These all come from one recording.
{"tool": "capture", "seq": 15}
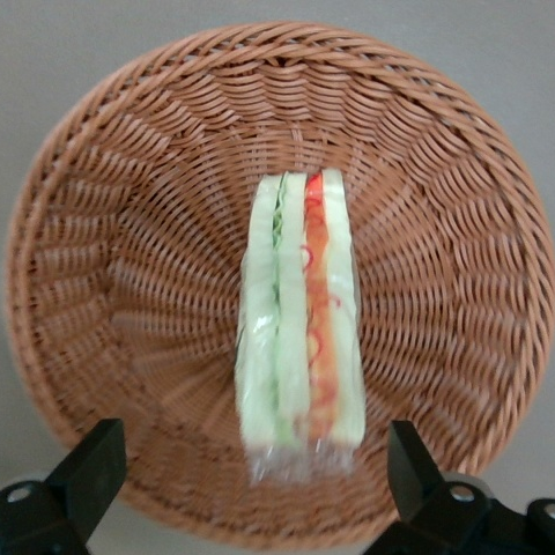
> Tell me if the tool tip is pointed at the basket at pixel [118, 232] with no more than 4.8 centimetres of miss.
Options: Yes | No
No
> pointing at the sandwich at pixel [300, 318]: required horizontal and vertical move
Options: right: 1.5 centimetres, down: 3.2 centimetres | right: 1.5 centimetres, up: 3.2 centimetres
right: 1.5 centimetres, up: 3.2 centimetres
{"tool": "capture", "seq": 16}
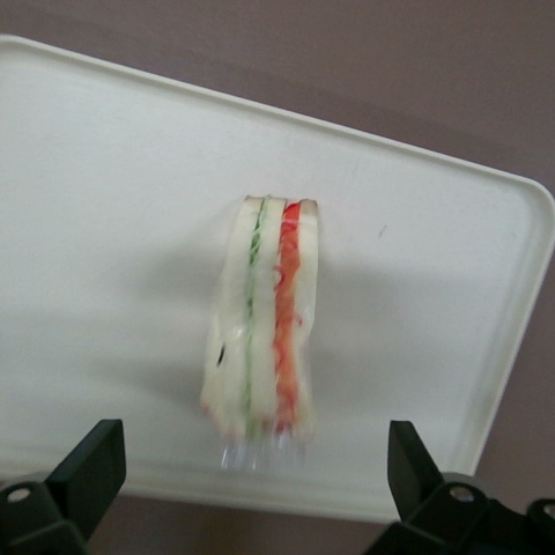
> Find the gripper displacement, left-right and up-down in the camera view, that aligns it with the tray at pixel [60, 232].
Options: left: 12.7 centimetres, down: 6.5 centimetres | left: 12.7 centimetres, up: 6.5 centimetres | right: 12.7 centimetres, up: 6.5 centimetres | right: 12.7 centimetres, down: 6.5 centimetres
left: 12.7 centimetres, up: 6.5 centimetres
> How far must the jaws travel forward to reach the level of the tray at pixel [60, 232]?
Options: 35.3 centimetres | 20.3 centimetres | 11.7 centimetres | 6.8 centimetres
11.7 centimetres
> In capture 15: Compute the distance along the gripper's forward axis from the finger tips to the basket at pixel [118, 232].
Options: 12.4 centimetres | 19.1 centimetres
12.4 centimetres
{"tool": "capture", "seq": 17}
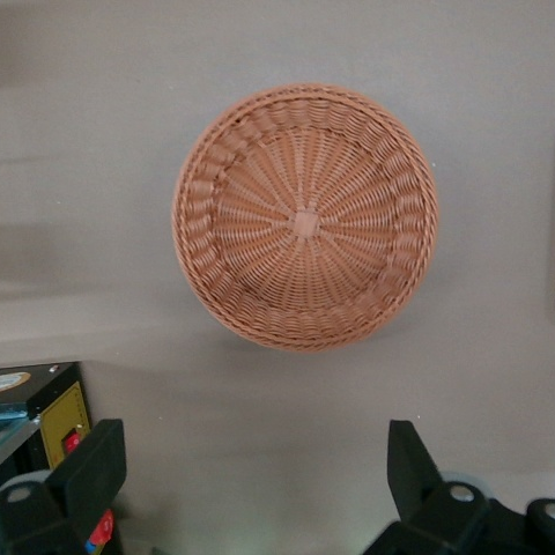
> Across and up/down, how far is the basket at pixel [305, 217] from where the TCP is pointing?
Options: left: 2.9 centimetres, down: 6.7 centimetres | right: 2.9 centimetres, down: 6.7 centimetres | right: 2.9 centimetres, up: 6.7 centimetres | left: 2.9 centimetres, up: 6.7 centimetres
right: 2.9 centimetres, up: 6.7 centimetres
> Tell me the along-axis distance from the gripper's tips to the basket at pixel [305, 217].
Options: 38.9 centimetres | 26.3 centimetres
38.9 centimetres
